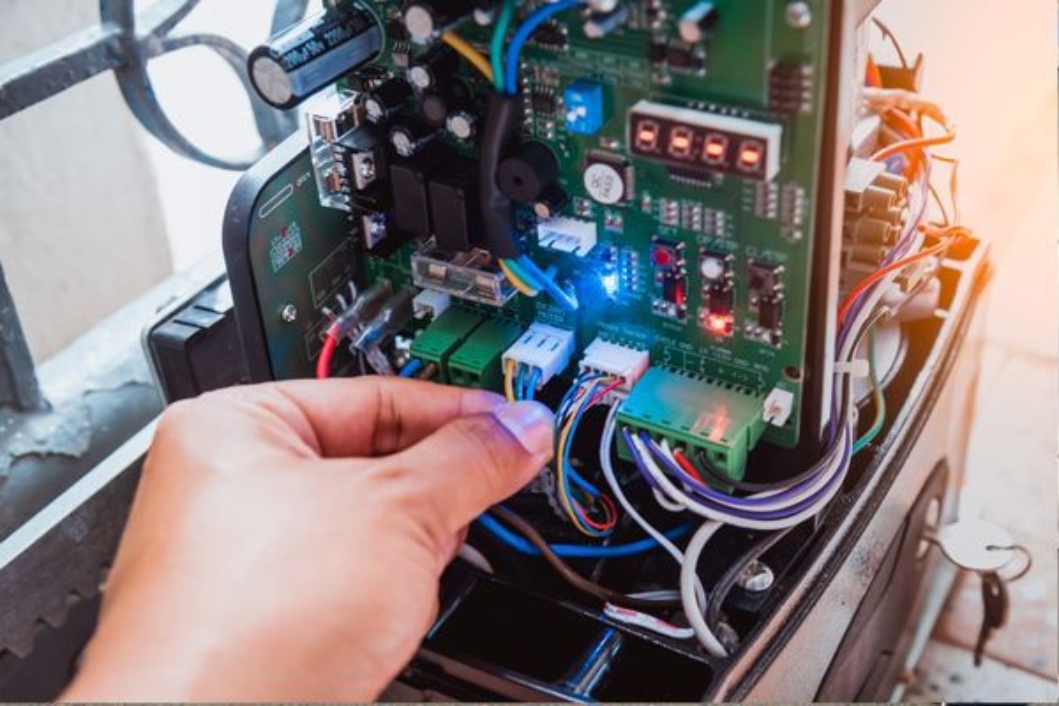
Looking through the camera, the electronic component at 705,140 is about 43.1 centimeters away.
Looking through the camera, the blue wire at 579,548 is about 49.1 centimeters away.
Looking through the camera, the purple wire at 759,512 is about 46.7 centimeters away.
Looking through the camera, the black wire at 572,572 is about 47.7 centimeters away.
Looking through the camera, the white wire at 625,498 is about 48.6 centimeters away.
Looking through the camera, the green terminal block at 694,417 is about 46.5 centimeters away.
